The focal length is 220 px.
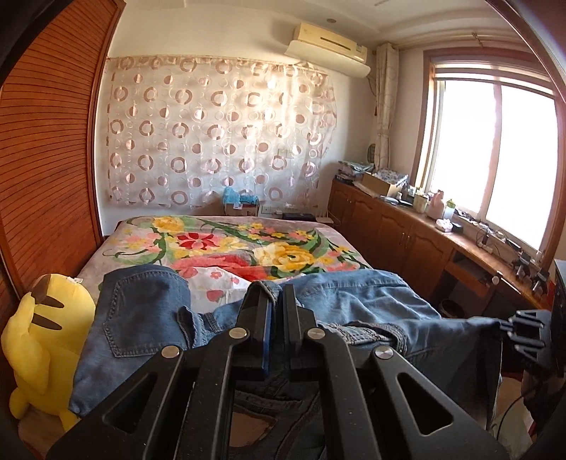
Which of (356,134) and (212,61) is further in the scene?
(356,134)

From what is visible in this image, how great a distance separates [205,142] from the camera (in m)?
1.640

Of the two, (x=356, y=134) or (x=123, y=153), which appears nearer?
(x=123, y=153)

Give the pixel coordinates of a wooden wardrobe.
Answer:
[42,170]

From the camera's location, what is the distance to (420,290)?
1.212 meters

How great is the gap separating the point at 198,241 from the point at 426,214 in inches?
62.76

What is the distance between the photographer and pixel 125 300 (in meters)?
0.254

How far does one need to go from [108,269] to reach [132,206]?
4.163ft

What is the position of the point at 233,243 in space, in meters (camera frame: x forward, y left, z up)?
(1.079, 0.222, -0.024)

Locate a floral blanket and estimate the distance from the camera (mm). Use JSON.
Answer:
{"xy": [225, 243], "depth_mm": 1064}

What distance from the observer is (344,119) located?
1.891 metres

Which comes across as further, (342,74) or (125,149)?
(342,74)

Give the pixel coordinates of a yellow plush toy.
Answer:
[42,336]

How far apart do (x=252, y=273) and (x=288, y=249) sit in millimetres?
314

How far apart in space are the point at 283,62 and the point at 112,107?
153.4cm

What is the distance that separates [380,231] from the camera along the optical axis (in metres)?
1.597

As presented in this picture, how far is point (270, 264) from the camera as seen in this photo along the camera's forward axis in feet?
3.126

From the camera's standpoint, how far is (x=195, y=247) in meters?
0.976

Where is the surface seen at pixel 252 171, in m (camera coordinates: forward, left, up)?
(1.891, 0.227, 0.602)

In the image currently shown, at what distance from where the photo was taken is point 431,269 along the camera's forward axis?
114.2cm

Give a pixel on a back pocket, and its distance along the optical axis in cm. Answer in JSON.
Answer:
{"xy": [141, 311], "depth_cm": 24.3}
